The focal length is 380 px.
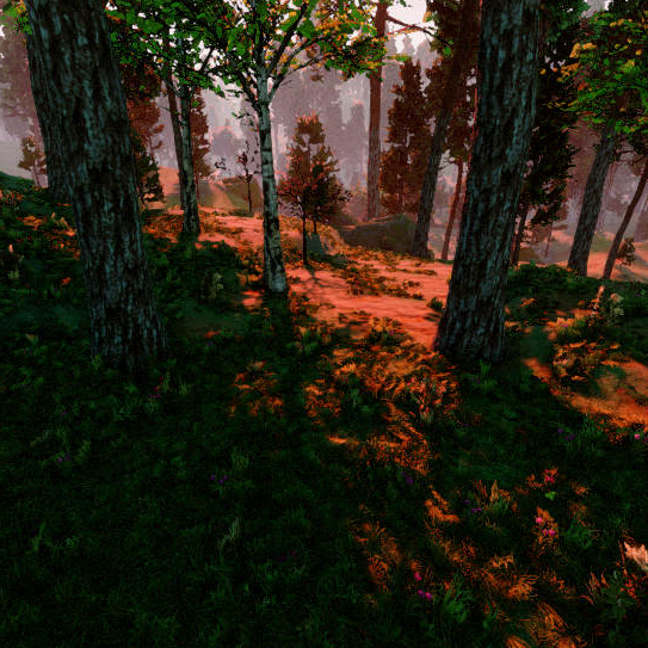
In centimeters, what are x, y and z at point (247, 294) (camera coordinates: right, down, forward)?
(-222, -90, 1118)

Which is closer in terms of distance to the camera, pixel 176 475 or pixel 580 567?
pixel 580 567

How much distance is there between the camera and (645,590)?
3.39 metres

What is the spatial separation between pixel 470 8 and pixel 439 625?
22.1 meters

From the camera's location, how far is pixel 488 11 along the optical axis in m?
5.27

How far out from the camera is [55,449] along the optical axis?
16.3 ft

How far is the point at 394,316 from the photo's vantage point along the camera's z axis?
9592 mm

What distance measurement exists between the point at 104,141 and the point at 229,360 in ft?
13.1

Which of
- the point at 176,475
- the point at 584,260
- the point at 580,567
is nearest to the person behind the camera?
the point at 580,567

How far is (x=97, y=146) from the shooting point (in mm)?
5337

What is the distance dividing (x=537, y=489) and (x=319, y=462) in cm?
257

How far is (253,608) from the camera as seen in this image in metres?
3.29

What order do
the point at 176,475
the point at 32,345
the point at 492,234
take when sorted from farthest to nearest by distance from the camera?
the point at 32,345, the point at 492,234, the point at 176,475

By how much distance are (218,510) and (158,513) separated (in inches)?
24.9

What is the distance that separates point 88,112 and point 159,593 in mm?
5781

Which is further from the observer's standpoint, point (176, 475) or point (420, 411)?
point (420, 411)

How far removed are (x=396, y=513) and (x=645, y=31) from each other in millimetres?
10572

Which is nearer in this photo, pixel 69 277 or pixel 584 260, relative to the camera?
pixel 69 277

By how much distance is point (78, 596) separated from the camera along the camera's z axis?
3.36m

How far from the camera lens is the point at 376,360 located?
24.1 ft

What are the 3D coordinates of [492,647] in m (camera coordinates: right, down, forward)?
(1.33, 2.55, 3.12)

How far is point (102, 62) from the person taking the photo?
509cm

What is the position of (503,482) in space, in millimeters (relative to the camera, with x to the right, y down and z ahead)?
(2143, 1886, 4619)
